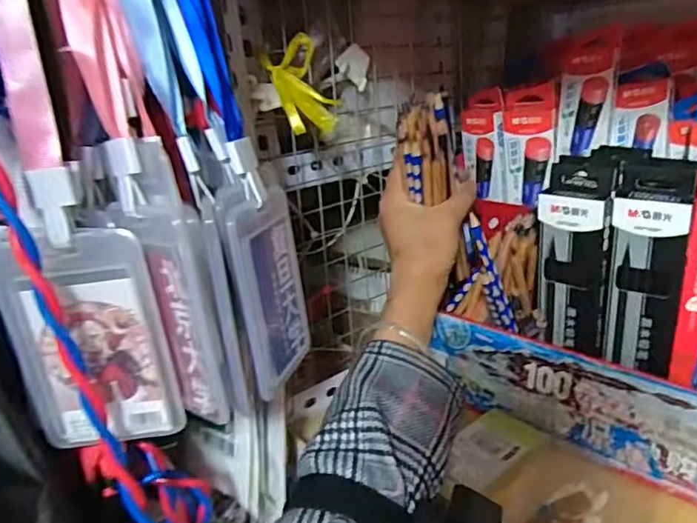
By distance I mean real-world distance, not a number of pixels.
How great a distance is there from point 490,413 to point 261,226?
0.918 feet

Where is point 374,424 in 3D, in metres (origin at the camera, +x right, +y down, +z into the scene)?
(0.015, 0.092, 0.320)

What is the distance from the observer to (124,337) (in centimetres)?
29.0

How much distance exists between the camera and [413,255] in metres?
0.446

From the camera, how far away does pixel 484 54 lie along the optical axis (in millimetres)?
656

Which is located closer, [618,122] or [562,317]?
[562,317]

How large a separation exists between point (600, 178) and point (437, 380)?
181 millimetres

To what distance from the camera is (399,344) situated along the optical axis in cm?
38.4

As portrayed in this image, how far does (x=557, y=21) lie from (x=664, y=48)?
17.5cm

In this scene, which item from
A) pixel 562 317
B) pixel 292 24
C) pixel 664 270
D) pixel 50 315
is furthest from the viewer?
pixel 292 24

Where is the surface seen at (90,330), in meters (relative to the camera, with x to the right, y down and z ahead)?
(-0.125, 0.033, 0.286)

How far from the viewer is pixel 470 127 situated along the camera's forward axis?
56.6 centimetres

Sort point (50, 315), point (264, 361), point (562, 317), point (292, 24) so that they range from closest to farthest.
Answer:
point (50, 315)
point (264, 361)
point (562, 317)
point (292, 24)

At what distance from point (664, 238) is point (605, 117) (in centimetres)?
16.7

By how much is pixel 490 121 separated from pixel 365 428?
0.349 meters

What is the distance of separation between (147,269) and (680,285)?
0.329 meters

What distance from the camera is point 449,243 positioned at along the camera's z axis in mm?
452

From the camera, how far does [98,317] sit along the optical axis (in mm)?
284

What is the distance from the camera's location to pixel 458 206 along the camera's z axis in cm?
46.5

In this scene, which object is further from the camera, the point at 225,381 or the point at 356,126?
the point at 356,126

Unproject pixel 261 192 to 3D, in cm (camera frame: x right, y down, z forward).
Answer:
(-4.7, -3.7, 31.4)

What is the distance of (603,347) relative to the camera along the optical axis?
0.405 m
